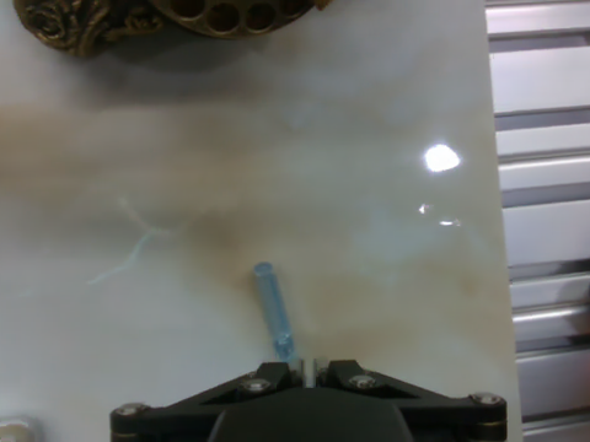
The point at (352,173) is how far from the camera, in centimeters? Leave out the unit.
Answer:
27.8
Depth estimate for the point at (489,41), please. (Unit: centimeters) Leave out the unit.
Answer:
28.0
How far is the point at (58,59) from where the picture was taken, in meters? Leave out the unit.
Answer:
0.263
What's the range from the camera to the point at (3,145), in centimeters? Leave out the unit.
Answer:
26.4
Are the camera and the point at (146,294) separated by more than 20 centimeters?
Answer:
Yes
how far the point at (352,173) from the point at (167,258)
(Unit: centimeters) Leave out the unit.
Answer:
10.0
